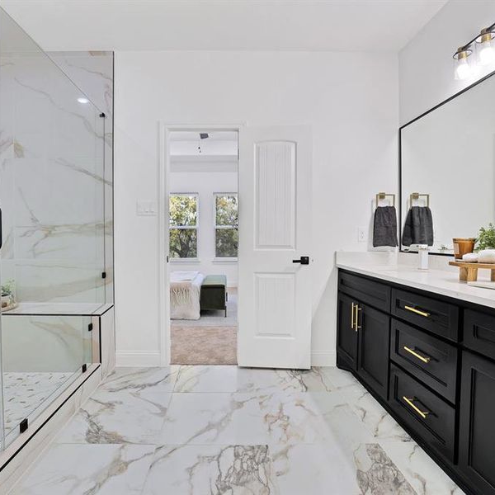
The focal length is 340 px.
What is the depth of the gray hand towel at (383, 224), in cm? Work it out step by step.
Edges: (384, 205), (385, 246)
Real size ≈ 34.9 cm
Apparent size = √((385 − 384)² + (246 − 205)²) = 41 px
Depth = focal length × real size ÷ apparent size = 340 × 34.9 ÷ 41 = 289.4 cm
